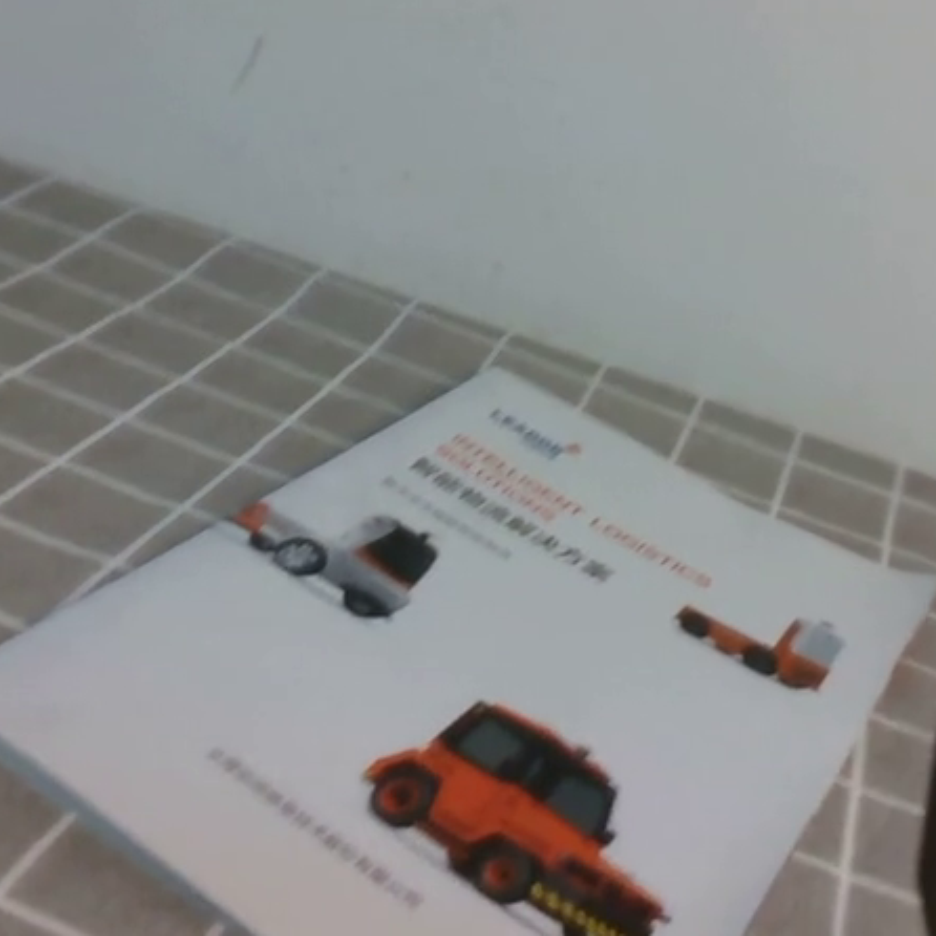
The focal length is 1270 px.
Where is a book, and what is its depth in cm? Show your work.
Location: (492, 678)
Edge pixels: (168, 552), (788, 850)
Size in pixels = √((788 − 168)² + (850 − 552)²) = 688 px
Real size ≈ 21.4 cm
Depth = focal length × real size ÷ size in pixels = 1270 × 21.4 ÷ 688 = 39.5 cm
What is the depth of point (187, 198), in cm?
64.4
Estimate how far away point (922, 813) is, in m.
0.405
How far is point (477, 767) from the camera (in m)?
0.369
